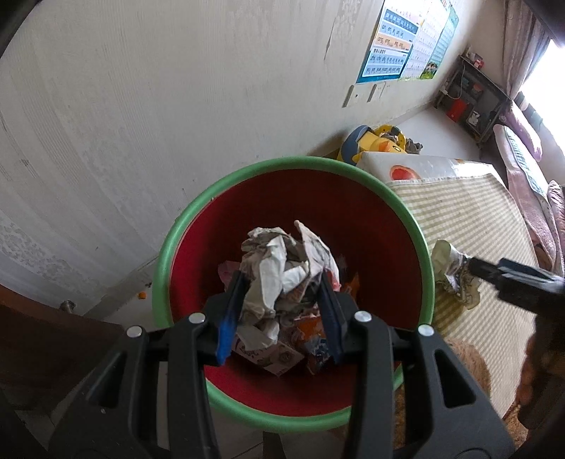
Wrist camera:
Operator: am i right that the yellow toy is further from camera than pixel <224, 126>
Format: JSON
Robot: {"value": true}
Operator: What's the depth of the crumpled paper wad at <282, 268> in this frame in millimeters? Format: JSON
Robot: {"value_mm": 102}
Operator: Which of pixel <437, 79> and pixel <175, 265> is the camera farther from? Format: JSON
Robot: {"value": "pixel <437, 79>"}
